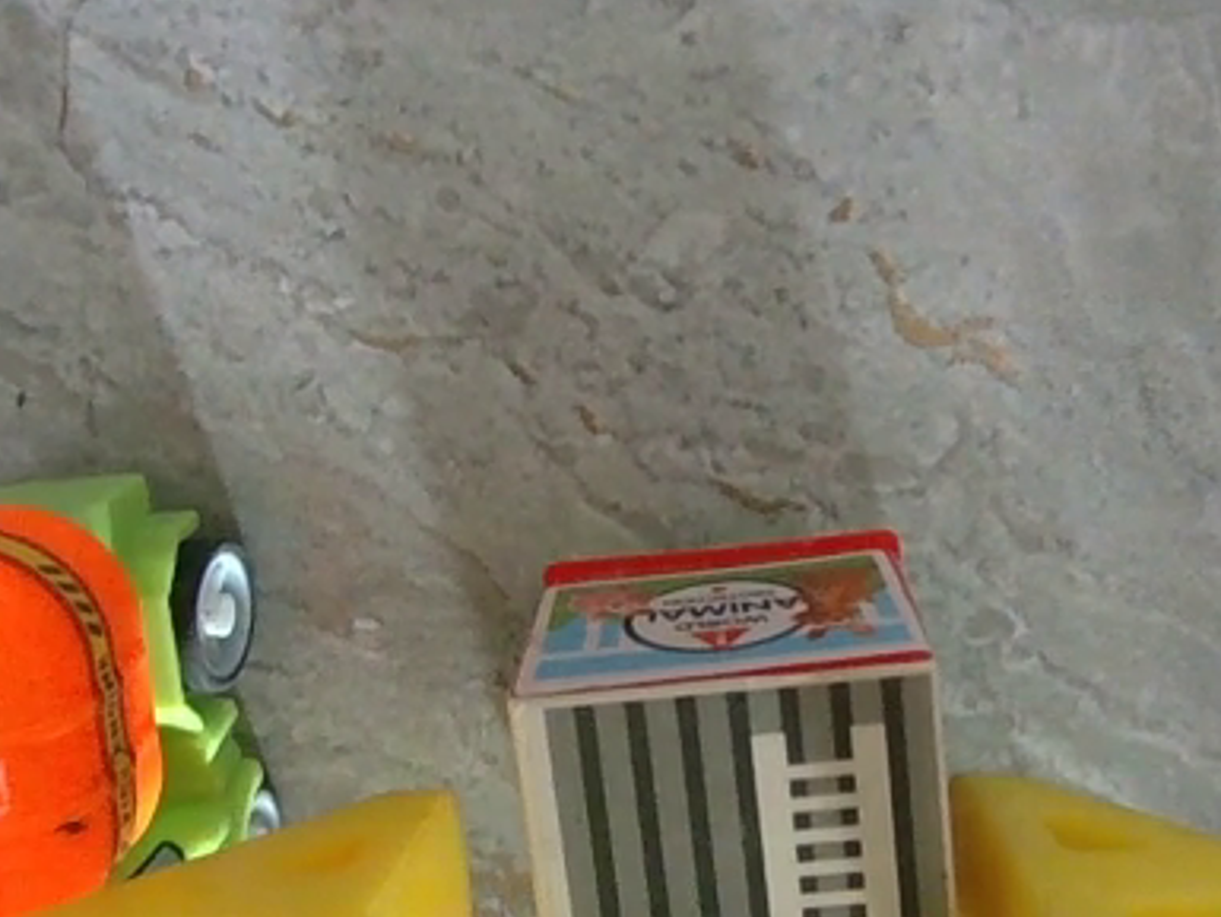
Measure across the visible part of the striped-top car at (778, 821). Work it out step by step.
Physical size ~ 2.5 cm
Opposite edges: (532, 848), (948, 804)
Size in the image = sqrt((948 - 532)**2 + (848 - 804)**2) = 418 px
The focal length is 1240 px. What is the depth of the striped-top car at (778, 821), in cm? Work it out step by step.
Depth = focal length * physical size / size in the image = 1240 * 2.5 / 418 = 7.4 cm
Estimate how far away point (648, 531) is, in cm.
11.0
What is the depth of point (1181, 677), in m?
0.110
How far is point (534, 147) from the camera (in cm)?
10.5
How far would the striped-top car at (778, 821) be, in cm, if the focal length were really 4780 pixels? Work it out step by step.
Depth = focal length * physical size / size in the image = 4780 * 2.5 / 418 = 28.6 cm
